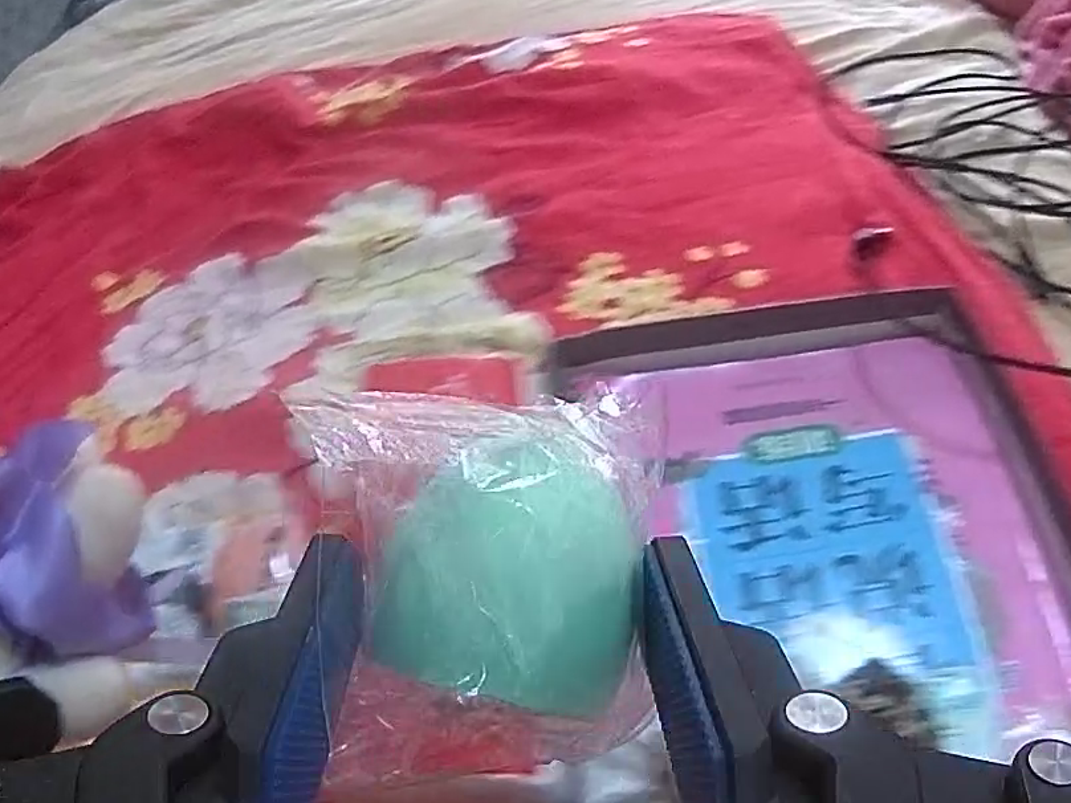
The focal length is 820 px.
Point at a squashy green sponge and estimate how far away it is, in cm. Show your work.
Location: (510, 565)
Opposite edges: (390, 543), (634, 593)
Size in pixels = √((634 - 390)² + (593 - 543)²) = 249 px
Actual size ≈ 3.5 cm
Distance = focal length · actual size / size in pixels = 820 · 3.5 / 249 = 11.5 cm
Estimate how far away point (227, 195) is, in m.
0.645
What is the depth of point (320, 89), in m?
0.742
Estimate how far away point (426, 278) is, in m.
0.523
